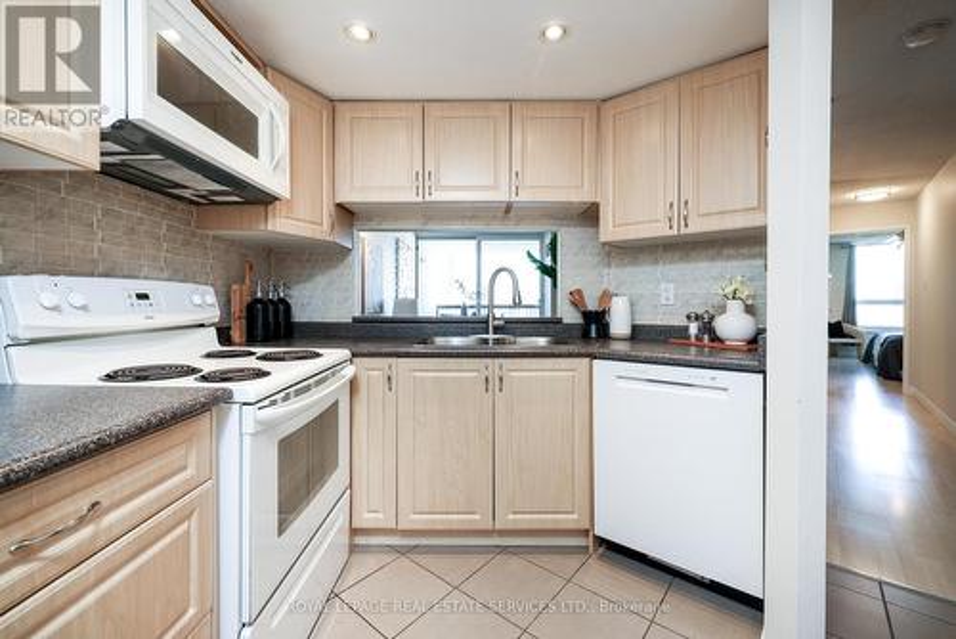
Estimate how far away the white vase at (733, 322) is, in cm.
182.9
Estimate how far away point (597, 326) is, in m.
2.258
